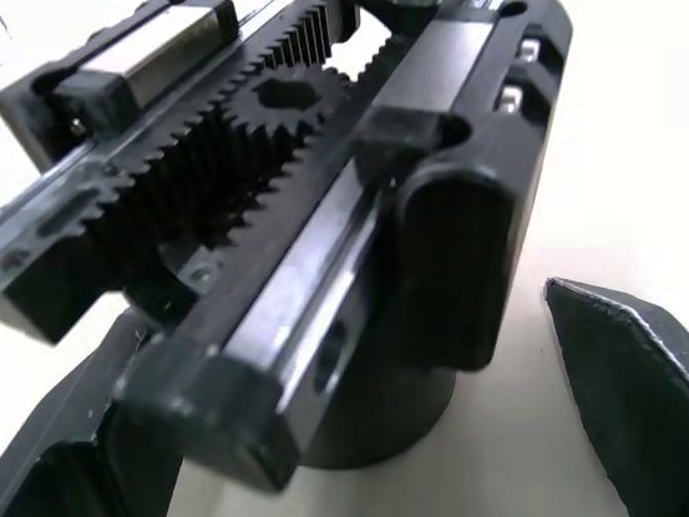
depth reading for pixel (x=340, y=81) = 0.063 m
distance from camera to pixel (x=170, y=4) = 0.069 m
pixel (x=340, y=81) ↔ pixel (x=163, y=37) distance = 0.023 m
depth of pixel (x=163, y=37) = 0.062 m
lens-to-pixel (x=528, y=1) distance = 0.067 m
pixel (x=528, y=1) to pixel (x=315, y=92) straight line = 0.032 m
